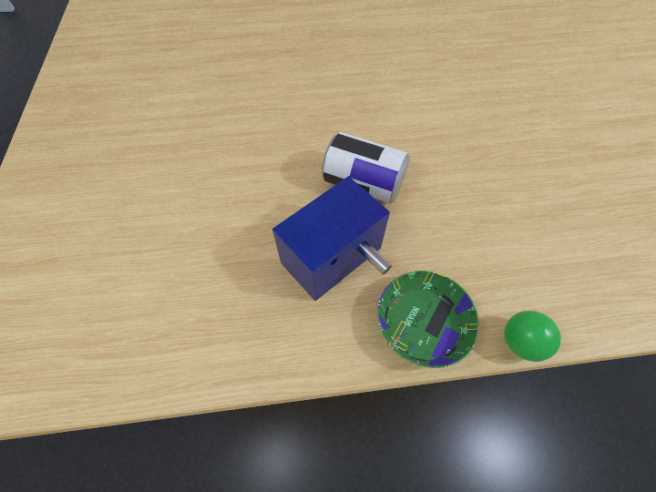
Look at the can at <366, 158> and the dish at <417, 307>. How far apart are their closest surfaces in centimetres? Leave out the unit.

10.9

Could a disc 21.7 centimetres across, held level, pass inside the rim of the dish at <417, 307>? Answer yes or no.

no

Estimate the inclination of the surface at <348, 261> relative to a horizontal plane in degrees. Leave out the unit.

90

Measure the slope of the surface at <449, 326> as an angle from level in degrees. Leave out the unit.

0

